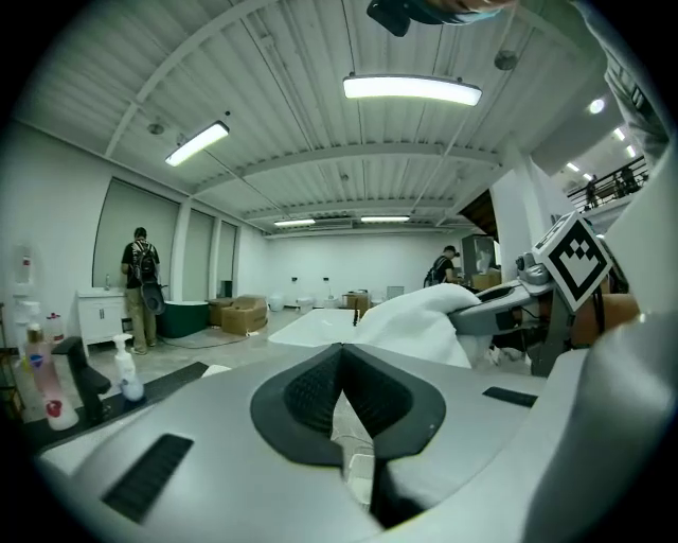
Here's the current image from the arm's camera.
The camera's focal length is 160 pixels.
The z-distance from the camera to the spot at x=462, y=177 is 2385 mm.
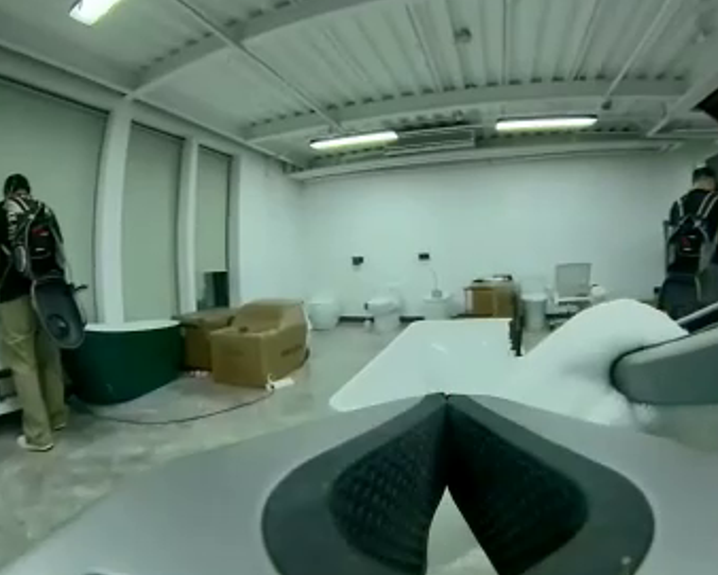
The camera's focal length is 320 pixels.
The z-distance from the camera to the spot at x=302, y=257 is 5854 mm.
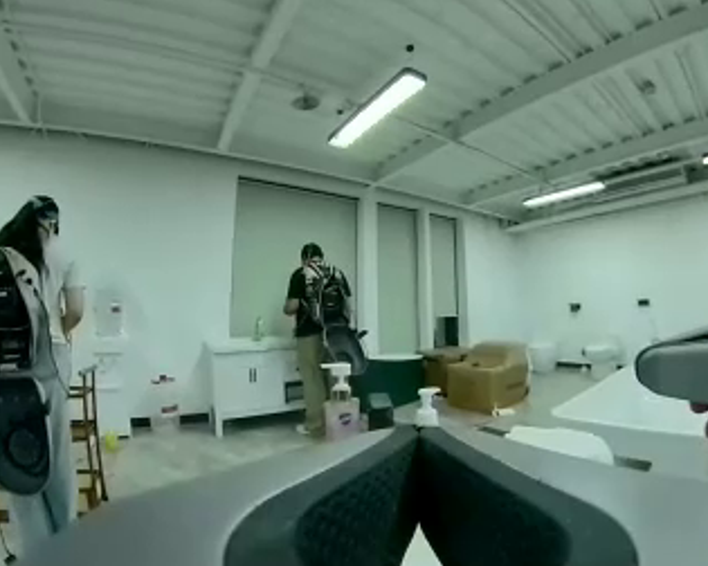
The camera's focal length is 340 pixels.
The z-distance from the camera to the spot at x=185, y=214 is 3317 mm.
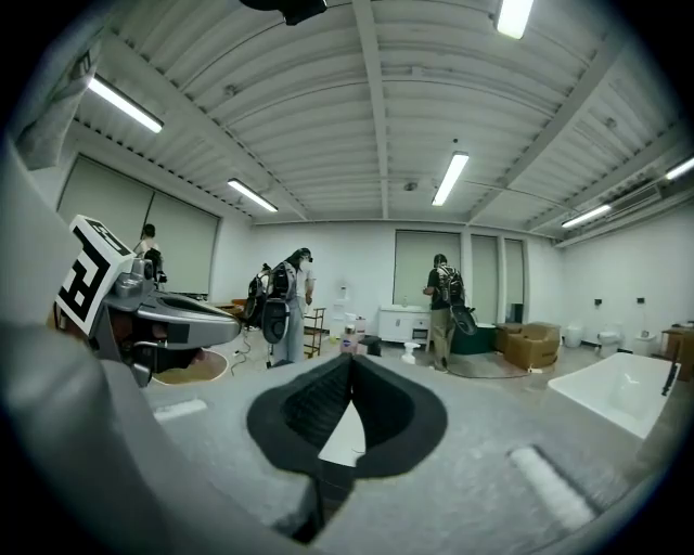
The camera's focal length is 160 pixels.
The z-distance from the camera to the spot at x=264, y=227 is 4337 mm.
